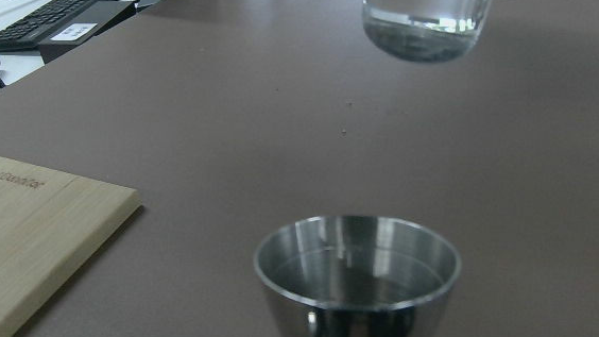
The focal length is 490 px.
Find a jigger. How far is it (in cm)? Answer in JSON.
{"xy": [358, 286], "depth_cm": 13.6}
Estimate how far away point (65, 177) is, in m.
0.439
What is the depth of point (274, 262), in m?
0.125
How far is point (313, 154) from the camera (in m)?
0.484
